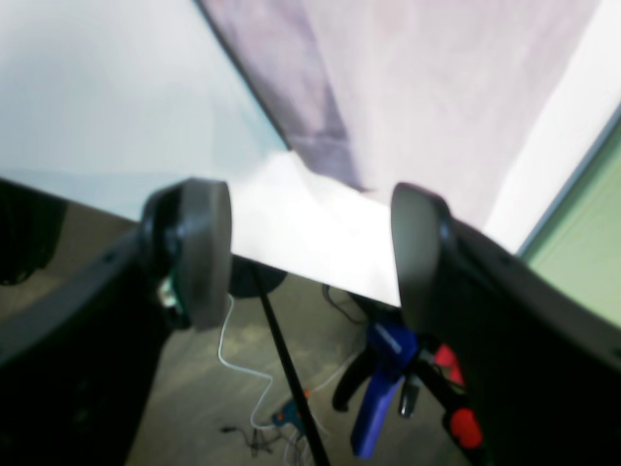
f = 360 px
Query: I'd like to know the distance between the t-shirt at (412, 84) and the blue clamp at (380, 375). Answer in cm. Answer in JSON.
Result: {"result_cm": 23.4}
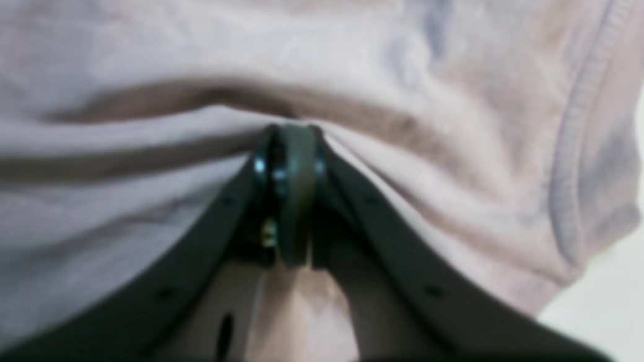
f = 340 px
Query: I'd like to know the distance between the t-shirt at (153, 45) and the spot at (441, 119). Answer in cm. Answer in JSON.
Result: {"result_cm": 9.5}
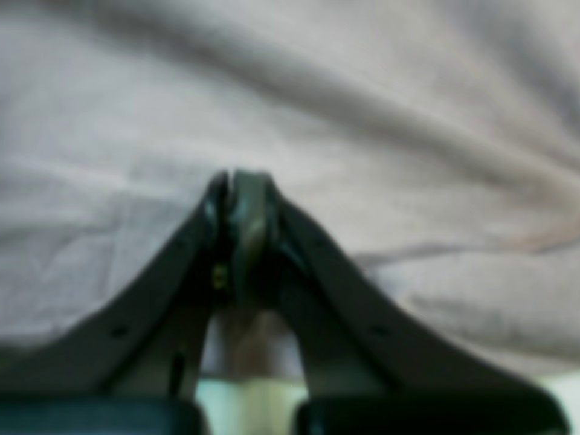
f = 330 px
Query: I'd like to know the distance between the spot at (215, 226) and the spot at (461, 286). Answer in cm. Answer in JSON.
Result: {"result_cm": 8.9}
